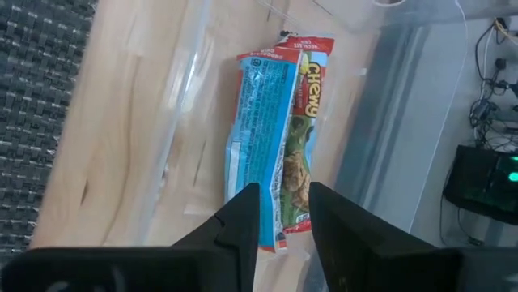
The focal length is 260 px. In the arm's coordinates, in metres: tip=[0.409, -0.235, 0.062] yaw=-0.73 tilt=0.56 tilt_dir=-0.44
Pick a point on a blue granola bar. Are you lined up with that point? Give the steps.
Blue granola bar: pixel (258, 129)
Where the gripper would land: (232, 163)
Offset right in the picture ≈ 0.012 m
Offset up in the picture ≈ 0.021 m
Picture right, in the arm's axes = (cos(yaw), sin(yaw)) = (cos(-0.73), sin(-0.73)) = (0.745, -0.667)
Picture up, in the arm's axes = (-sin(yaw), cos(yaw)) = (0.667, 0.745)
Move = offset right × picture right + offset up × picture up = 0.012 × (0.745, -0.667) + 0.021 × (0.667, 0.745) = (0.023, 0.008) m
Target = tip + move = (0.409, -0.235) + (0.023, 0.008) = (0.432, -0.227) m
Distance to move = √(0.023² + 0.008²) = 0.024 m
Lined up (within 0.02 m)? 0.024 ≥ 0.02, so no
